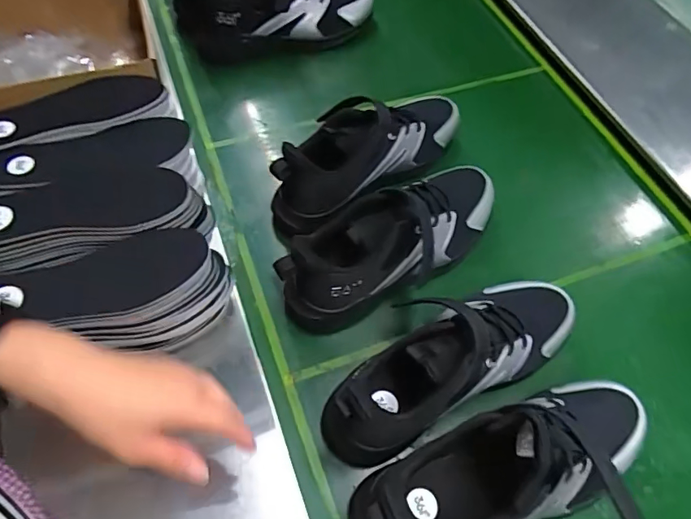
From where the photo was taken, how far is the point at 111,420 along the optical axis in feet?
0.96

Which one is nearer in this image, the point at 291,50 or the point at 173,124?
the point at 173,124

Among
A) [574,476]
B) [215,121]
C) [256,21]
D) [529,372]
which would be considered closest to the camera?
[574,476]

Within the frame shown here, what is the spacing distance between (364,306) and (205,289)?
0.555ft

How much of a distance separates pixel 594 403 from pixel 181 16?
75.2 centimetres

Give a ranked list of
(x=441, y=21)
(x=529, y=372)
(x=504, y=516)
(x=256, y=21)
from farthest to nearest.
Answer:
(x=441, y=21) → (x=256, y=21) → (x=529, y=372) → (x=504, y=516)

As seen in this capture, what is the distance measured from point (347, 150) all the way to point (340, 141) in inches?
0.53

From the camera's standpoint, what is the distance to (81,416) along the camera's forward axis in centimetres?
29.0

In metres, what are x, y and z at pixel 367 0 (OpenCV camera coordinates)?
(0.034, -0.407, 0.771)

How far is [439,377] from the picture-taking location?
16.42 inches

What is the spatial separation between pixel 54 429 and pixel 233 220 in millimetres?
324

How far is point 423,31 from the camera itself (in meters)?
1.08

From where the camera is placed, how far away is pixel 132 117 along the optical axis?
51.7cm

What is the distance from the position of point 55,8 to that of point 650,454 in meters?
0.90

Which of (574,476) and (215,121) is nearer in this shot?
(574,476)

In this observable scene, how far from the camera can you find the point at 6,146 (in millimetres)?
489

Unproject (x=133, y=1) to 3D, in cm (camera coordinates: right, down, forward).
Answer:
(-27.9, -34.0, 64.6)

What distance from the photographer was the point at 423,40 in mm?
1087

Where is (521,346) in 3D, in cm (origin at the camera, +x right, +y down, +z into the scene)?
(16.7, 8.2, 46.6)

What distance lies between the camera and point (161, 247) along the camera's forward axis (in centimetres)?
45.1

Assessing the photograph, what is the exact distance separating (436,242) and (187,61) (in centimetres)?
50.9

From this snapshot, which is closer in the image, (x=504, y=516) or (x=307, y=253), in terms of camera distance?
(x=504, y=516)

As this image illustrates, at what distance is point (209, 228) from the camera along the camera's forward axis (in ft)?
1.63
